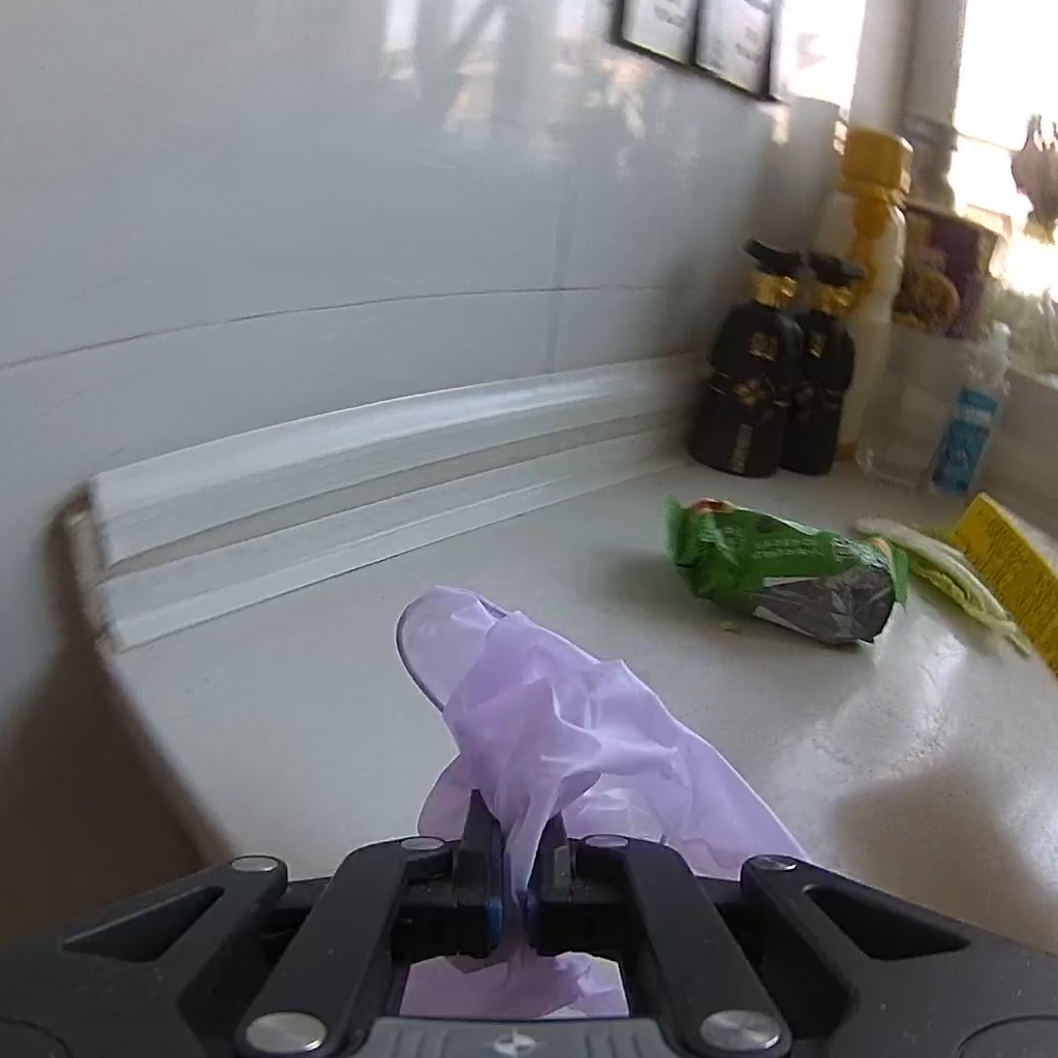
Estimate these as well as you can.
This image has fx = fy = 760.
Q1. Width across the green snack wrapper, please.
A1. 4.2cm

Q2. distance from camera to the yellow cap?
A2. 38.7cm

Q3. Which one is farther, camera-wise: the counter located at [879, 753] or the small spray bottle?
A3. the small spray bottle

